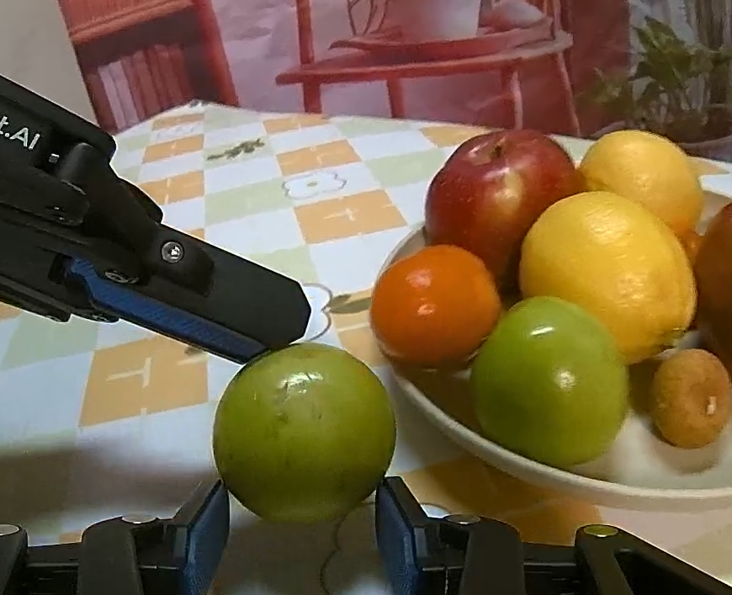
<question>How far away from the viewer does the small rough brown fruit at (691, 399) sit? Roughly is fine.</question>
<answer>About 16cm.</answer>
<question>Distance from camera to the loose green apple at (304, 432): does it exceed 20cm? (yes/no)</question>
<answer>No.</answer>
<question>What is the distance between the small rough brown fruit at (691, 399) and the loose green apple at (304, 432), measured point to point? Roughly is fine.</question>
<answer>About 11cm.</answer>
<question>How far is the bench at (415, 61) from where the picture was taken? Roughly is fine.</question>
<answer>About 88cm.</answer>
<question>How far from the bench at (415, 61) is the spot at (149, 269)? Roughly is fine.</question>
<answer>About 83cm.</answer>
